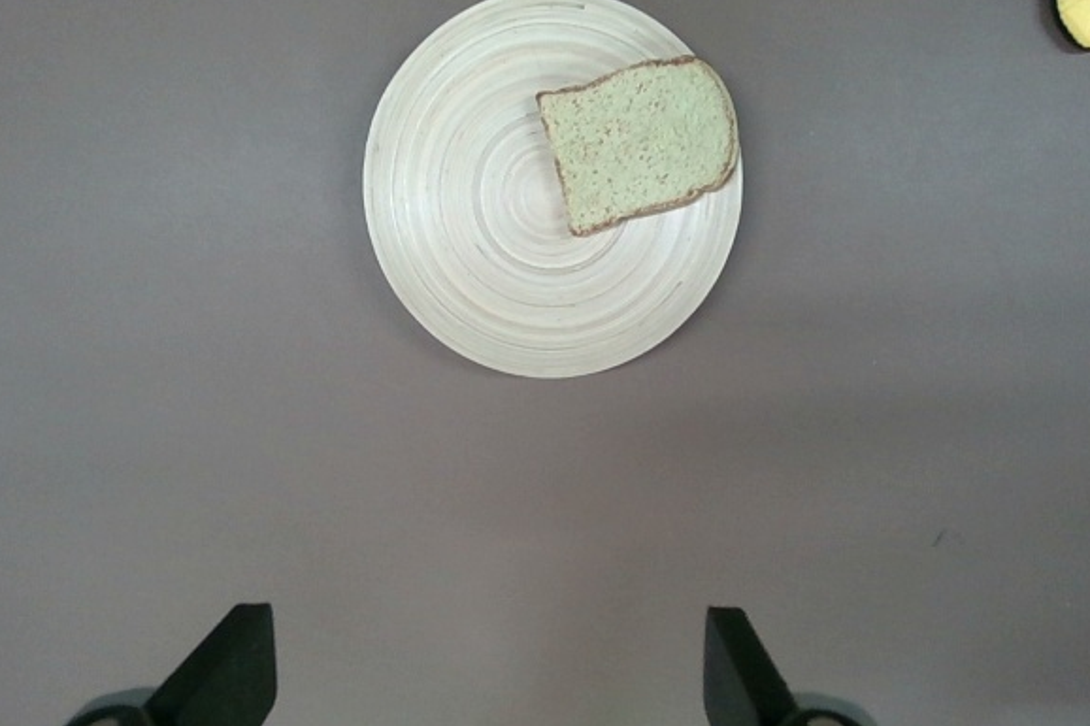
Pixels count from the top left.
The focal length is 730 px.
how wide the bread near (645, 138) is?
14.0 cm or so.
